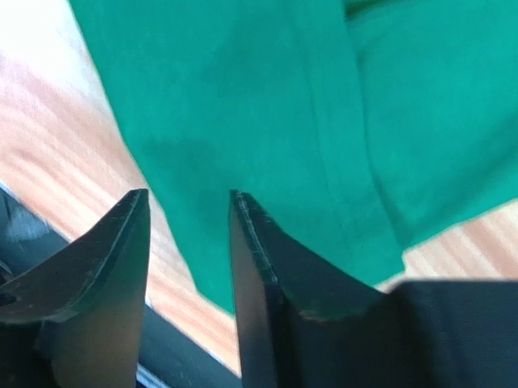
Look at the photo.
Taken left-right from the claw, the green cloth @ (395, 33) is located 0.08 meters to the right.
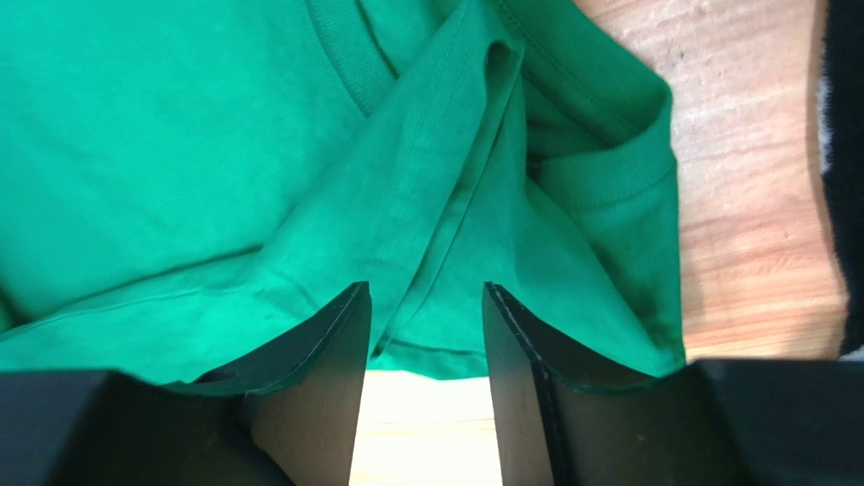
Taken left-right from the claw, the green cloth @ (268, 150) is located 0.07 meters to the left.
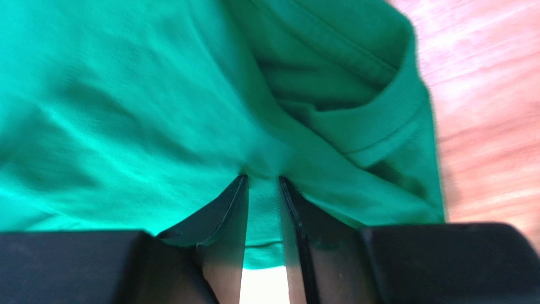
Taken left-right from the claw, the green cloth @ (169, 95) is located 0.05 meters to the left.
